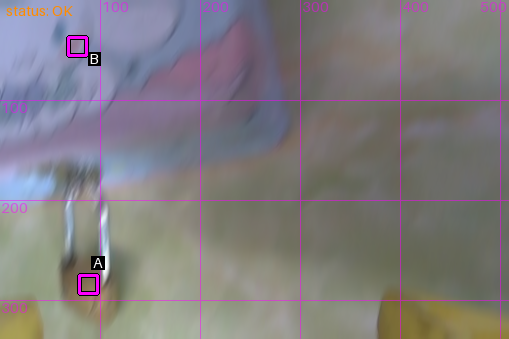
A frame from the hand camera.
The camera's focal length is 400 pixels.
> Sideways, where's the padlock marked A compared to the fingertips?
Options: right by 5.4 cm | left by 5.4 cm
left by 5.4 cm
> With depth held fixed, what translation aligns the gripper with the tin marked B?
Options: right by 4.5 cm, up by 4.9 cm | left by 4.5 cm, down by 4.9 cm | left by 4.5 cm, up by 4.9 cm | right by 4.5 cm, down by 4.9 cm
left by 4.5 cm, up by 4.9 cm
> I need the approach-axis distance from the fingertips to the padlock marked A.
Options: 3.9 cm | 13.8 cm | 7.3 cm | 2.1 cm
7.3 cm
